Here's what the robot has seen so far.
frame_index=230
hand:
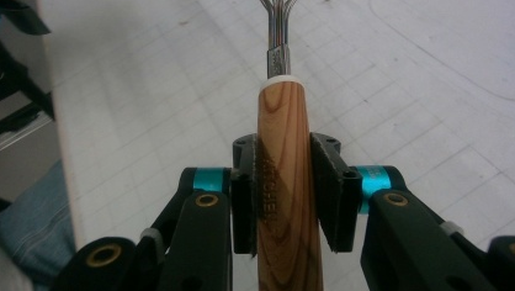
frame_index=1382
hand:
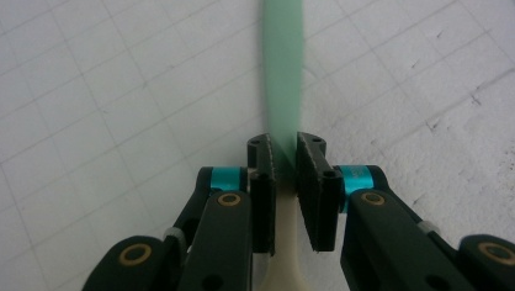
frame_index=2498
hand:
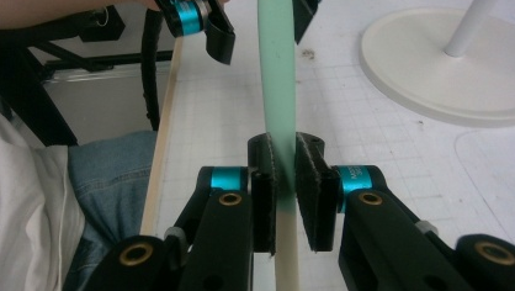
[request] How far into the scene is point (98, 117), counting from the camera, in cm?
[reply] 118.5 centimetres
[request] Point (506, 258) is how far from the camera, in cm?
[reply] 5.2 centimetres
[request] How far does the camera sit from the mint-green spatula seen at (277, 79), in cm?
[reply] 9.6 centimetres
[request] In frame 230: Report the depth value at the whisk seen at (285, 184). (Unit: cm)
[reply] 8.4 centimetres
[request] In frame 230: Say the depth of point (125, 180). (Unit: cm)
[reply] 19.7 centimetres
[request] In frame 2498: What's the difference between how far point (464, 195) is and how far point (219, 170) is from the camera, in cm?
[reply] 13.6 centimetres
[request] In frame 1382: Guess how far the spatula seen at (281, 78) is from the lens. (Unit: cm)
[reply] 11.5 centimetres
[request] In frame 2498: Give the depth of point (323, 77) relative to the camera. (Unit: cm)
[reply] 31.6 centimetres
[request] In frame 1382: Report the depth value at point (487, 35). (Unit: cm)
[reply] 11.8 centimetres
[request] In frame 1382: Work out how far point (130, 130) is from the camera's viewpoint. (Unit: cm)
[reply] 11.6 centimetres
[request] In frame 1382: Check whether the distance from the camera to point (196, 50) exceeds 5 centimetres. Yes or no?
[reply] yes
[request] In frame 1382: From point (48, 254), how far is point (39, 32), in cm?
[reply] 10.2 centimetres
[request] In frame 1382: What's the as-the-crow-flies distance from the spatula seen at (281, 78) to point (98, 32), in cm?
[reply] 9.0 centimetres
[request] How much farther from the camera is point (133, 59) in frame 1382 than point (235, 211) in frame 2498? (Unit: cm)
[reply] 5.8 centimetres
